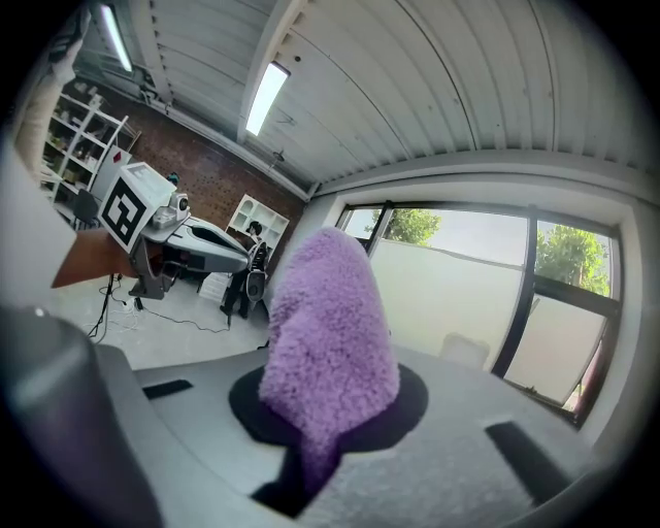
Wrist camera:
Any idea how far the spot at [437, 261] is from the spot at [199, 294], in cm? 337.7cm
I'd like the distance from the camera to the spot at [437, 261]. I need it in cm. 136.5cm
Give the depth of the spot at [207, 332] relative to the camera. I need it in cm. 149.3cm
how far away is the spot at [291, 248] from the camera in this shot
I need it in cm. 325.6cm
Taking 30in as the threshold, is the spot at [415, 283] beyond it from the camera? yep
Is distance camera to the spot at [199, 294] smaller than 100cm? nope
